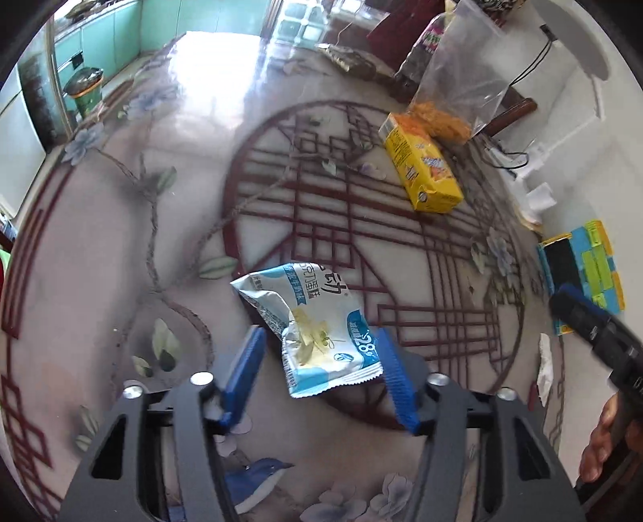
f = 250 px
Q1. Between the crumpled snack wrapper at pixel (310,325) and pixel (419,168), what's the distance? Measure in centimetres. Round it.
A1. 20 cm

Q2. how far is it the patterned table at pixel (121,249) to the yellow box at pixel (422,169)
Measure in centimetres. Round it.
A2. 29 cm

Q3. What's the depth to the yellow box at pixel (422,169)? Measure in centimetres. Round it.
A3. 23 cm

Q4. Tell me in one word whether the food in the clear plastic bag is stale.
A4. Unknown

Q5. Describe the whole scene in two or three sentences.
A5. A dark gripper with two blue-tipped fingers reaches over a glossy table decorated with flowers, a bird and a lattice design. A small packet lies between the fingertips, with a box and a clear plastic bag farther back. A hand holding a dark device is visible at the right edge, and teal cabinets are in the background.

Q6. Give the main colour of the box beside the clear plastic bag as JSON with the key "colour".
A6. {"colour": "yellow"}

